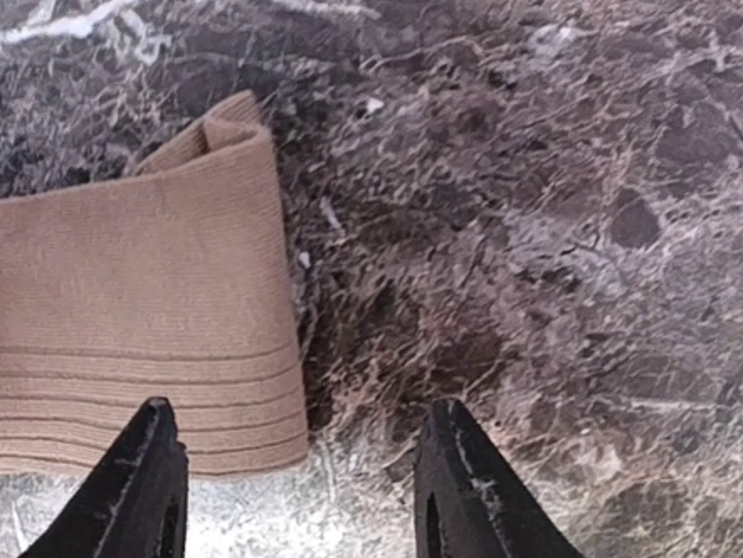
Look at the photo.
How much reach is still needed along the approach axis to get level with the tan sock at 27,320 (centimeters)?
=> 5.5 centimetres
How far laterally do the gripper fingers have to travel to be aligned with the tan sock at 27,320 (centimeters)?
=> 7.6 centimetres left
